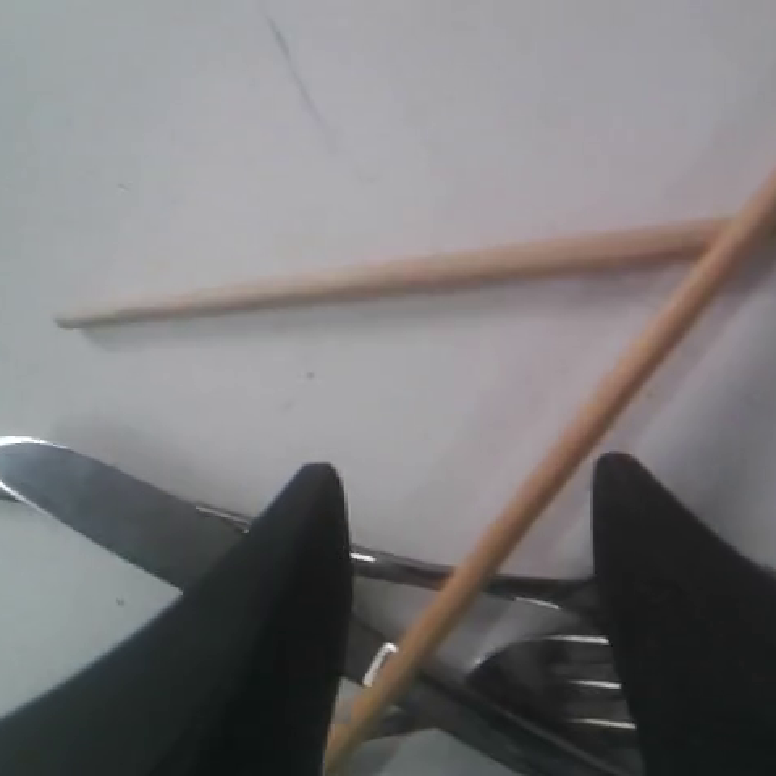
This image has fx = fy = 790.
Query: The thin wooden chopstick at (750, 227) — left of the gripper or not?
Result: No
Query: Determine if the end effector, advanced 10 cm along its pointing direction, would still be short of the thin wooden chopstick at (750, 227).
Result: No
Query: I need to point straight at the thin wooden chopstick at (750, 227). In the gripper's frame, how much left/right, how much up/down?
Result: 6.1 cm right / 4.0 cm up
